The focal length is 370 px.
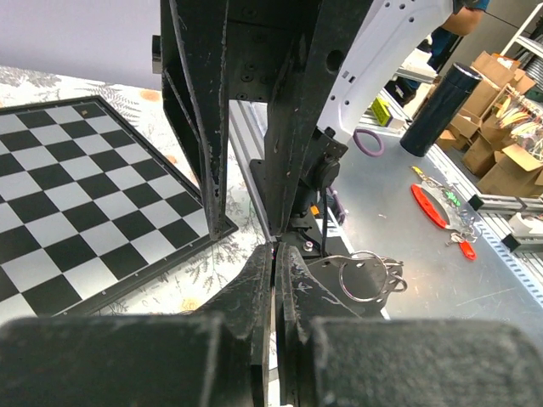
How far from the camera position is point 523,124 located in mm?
2874

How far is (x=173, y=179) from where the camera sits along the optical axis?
0.490m

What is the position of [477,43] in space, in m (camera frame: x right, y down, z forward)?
(2.090, -1.623, 3.627)

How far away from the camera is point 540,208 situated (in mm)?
847

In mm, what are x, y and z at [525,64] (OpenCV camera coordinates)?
(2654, -1456, 3703)

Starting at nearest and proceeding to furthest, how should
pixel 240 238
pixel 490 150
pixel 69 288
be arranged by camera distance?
1. pixel 69 288
2. pixel 240 238
3. pixel 490 150

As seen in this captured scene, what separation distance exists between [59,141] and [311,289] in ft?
1.573

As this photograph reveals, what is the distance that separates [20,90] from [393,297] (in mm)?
614

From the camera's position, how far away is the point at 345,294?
45.5 centimetres

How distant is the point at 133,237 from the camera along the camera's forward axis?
1.324ft

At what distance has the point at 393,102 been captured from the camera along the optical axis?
1.061 m

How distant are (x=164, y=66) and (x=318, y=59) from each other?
7.2 centimetres

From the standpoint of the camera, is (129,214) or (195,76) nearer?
(195,76)

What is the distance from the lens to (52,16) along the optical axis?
22.50 inches

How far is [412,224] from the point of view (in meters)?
0.643

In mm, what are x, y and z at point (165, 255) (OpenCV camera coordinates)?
(-115, 57, 401)

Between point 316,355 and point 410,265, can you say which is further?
point 410,265

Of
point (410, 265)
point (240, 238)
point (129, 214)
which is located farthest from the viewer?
point (410, 265)

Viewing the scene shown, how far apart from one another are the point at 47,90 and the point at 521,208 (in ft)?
3.182

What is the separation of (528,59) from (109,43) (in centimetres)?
439.6

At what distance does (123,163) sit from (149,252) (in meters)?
0.148

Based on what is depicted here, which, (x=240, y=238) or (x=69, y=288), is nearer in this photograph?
(x=69, y=288)

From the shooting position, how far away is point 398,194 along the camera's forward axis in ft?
2.305
